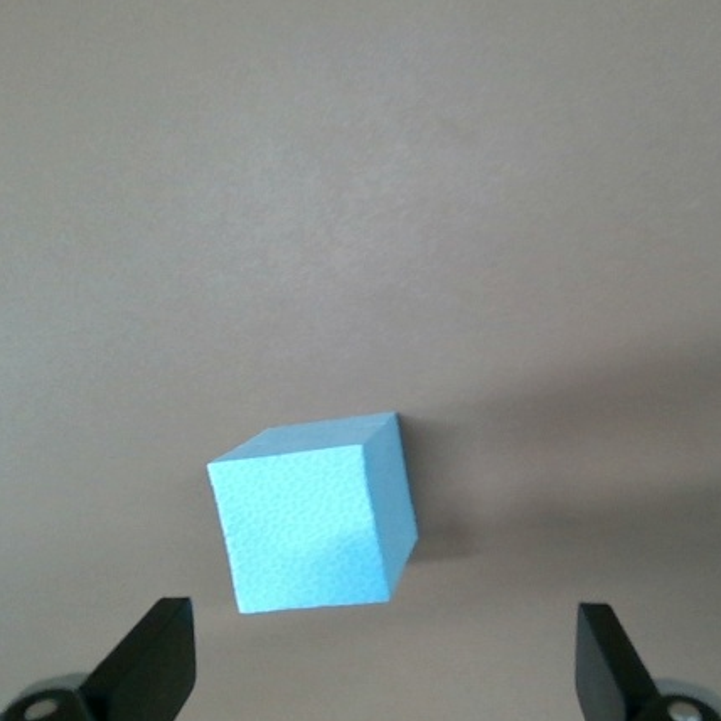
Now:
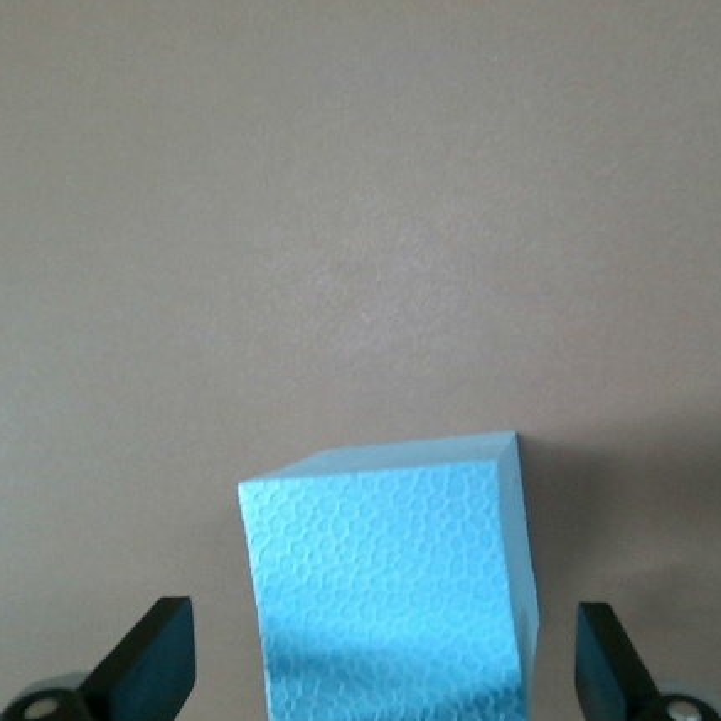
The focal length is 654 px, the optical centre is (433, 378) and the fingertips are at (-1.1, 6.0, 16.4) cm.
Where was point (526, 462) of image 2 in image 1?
[405, 431]
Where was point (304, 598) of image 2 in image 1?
[258, 543]
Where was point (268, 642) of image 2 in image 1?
[236, 571]
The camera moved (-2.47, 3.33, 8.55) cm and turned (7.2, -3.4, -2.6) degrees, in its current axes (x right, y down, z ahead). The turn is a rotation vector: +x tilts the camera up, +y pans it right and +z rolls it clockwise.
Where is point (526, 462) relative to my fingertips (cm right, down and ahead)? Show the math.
In image 1: (405, 431)
Lens distortion: small
Without the rotation = (405, 431) rotated by (-7.2, 3.4, 2.6) degrees = (439, 514)
Disparity in x = 439 - 526 = -87 px
Pixels from centre = 439 - 433 = 6 px
Depth = (focal length · move right - pixels from centre · move ahead) / disparity = (654 · (-2.47) - 6 · 8.55) / (-87) = (-1615.38 - 51.3) / (-87) = -1666.68 / (-87) = 19.2 cm
Right of the camera = (x - centre x) · depth / focal length = (526 - 433) · 19.2 / 654 = 2.7 cm
Down from the camera = (y - centre y) · depth / focal length = (462 - 378) · 19.2 / 654 = 2.5 cm
From the fingertips = (right, down, depth) - fingertips = (2.7, 2.5, 19.2) - (-1.1, 6.0, 16.4) = (3.8, -3.5, 2.8) cm
Would closing now pinch that exact spot? no
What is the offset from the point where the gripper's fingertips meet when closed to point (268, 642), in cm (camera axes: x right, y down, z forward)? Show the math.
In image 1: (236, 571)
Lens distortion: small
Without the rotation = (236, 571) rotated by (-7.2, 3.4, 2.6) degrees = (259, 651)
Disparity in x = 259 - 268 = -9 px, too small to triangulate
Estimated depth ≈ 14.5 cm
Right of the camera = (x - centre x) · depth / focal length = (268 - 433) · 14.5 / 654 = -3.7 cm
Down from the camera = (y - centre y) · depth / focal length = (642 - 378) · 14.5 / 654 = 5.9 cm
From the fingertips = (right, down, depth) - fingertips = (-3.7, 5.9, 14.5) - (-1.1, 6.0, 16.4) = (-2.6, -0.1, -1.9) cm
Would closing now pinch that exact spot? maybe
